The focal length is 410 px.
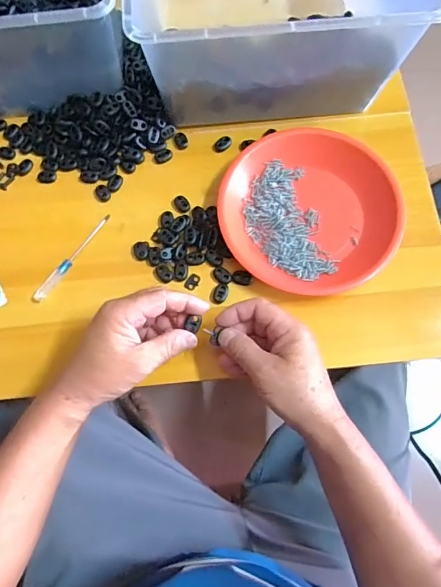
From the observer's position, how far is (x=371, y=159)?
450mm

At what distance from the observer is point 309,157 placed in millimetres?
475

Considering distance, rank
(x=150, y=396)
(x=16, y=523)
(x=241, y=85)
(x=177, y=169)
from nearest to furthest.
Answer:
(x=16, y=523) → (x=241, y=85) → (x=177, y=169) → (x=150, y=396)

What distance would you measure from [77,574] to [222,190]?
424 millimetres

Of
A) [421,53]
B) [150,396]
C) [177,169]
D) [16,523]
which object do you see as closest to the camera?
[16,523]

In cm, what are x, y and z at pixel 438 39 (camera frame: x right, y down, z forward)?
(59.0, -68.7, 111.7)

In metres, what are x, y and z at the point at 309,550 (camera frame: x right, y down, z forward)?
(0.096, 0.280, 0.450)

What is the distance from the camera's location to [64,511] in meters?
0.434

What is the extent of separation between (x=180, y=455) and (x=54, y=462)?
566 mm

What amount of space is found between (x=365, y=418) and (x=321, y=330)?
0.472 feet

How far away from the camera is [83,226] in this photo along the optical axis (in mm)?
473

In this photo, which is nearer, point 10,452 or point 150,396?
point 10,452

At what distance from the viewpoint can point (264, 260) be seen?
1.454 ft

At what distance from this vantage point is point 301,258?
0.444 m

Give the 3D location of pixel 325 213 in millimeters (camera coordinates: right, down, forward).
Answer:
(121, -92, 473)

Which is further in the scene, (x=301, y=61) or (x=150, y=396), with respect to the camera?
(x=150, y=396)

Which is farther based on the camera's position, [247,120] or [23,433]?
[247,120]

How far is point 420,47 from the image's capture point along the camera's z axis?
1.144m

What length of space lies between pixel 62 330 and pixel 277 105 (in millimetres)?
355

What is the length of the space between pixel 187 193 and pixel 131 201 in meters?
0.065

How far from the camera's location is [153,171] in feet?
1.620

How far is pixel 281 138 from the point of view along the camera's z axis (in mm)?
473

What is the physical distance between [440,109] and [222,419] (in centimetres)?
100.6
